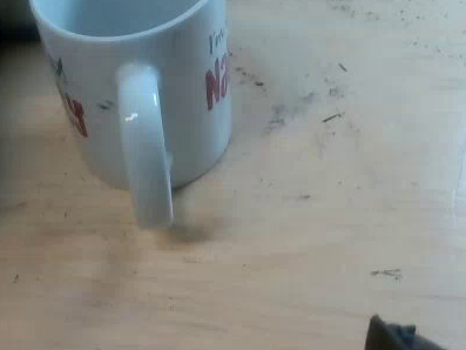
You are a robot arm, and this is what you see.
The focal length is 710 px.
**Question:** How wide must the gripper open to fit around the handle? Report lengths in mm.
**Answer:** Looks like 15 millimetres.

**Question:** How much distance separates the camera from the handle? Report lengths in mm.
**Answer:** 273 millimetres.

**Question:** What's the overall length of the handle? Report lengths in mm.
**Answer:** Around 68 millimetres, longest side.

